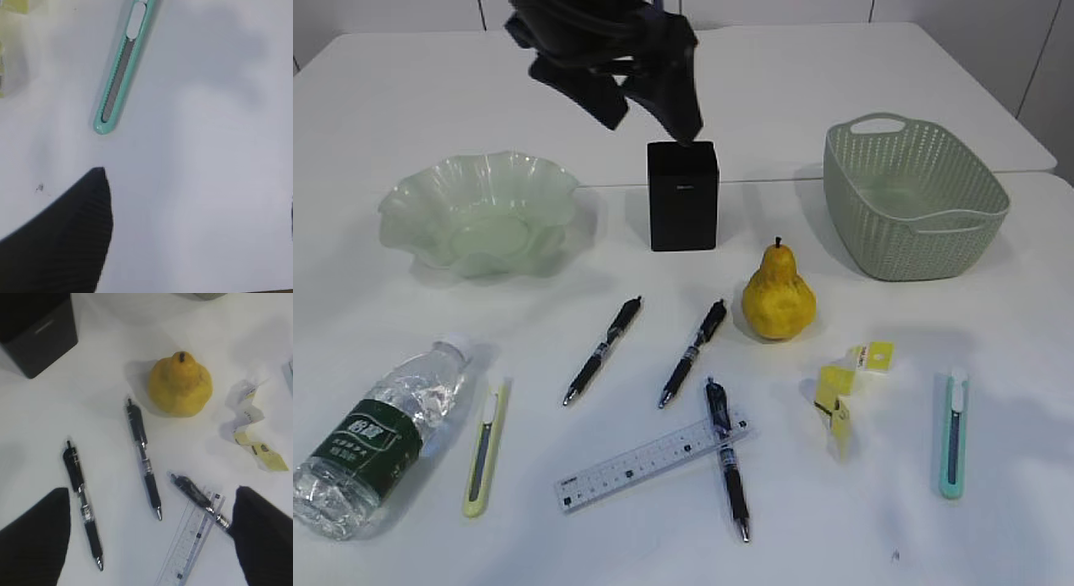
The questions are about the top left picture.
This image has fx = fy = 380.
left or right the teal knife at (x=126, y=66): Left.
measured depth of the teal knife at (x=126, y=66): 288mm.
